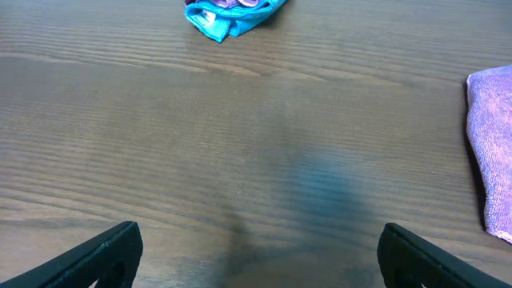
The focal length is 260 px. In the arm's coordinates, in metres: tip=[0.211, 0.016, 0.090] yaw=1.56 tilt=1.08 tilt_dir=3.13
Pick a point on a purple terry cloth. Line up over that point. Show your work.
Purple terry cloth: pixel (490, 82)
Where the gripper would land: (255, 280)
Error right in the picture ≈ 0.239 m
Error up in the picture ≈ 0.180 m
Picture right, in the arm's axes = (cos(yaw), sin(yaw)) = (cos(1.56), sin(1.56)) = (0.011, 1.000)
Picture up, in the arm's axes = (-sin(yaw), cos(yaw)) = (-1.000, 0.011)
Move = error right · picture right + error up · picture up = 0.239 · (0.011, 1.000) + 0.180 · (-1.000, 0.011) = (-0.177, 0.241) m
Goal = tip + move = (0.211, 0.016) + (-0.177, 0.241) = (0.034, 0.257) m
Length of the move = √((-0.177)² + 0.241²) = 0.299 m
Lined up to begin with (within 0.02 m)? 0.299 ≥ 0.02, so no
